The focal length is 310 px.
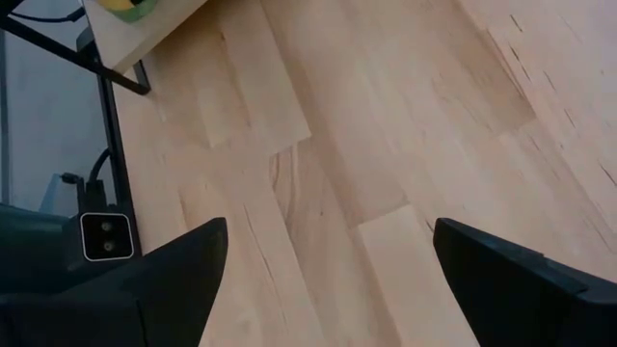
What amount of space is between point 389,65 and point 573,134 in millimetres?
124

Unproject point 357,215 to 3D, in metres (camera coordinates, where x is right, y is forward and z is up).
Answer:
(0.037, 0.226, -0.028)

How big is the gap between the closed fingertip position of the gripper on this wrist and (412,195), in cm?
12.3

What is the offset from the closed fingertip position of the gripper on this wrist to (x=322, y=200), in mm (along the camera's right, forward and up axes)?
(2, 128, 0)

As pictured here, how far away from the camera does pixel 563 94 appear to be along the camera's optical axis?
19.2cm

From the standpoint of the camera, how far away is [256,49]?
28.6 centimetres

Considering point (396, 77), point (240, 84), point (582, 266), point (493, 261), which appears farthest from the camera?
point (240, 84)

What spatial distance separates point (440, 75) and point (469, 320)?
181 millimetres

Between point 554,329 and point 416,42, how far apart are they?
0.710ft

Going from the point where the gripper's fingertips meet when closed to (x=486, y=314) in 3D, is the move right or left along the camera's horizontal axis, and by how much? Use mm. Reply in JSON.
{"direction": "right", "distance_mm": 37}

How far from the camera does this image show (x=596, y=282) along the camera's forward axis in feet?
0.206

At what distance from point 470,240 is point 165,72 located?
33.1cm

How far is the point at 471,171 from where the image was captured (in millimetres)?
203

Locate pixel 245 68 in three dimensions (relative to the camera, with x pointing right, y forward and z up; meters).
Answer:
(-0.055, 0.287, 0.098)

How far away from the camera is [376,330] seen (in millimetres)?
208

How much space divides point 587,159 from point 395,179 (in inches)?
4.33

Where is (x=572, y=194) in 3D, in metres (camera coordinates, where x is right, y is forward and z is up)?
(0.157, 0.182, -0.011)

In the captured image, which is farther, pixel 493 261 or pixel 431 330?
pixel 431 330

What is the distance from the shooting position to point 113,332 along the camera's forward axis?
2.06 inches

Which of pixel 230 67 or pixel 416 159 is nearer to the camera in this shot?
pixel 416 159

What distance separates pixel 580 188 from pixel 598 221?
0.065ft

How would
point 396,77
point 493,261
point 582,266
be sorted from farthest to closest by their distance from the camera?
point 396,77 > point 582,266 > point 493,261

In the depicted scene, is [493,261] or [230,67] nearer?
[493,261]

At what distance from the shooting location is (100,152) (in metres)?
0.341

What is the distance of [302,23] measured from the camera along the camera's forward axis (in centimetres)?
27.3

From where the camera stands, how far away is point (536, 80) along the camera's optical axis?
0.653 ft

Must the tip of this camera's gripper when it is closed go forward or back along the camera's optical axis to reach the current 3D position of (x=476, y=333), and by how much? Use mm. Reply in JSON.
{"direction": "back", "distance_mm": 23}
